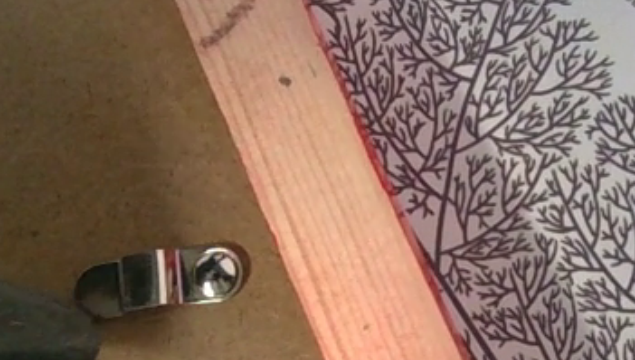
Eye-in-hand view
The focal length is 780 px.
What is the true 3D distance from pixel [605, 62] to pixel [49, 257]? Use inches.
About 3.3 in.

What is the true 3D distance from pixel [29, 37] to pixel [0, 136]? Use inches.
About 0.6 in.

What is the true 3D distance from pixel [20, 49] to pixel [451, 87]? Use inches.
About 2.5 in.

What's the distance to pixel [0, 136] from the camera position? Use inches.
About 4.8 in.

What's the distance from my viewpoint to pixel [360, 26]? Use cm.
About 12.4 cm.

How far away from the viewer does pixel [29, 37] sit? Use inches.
About 4.9 in.

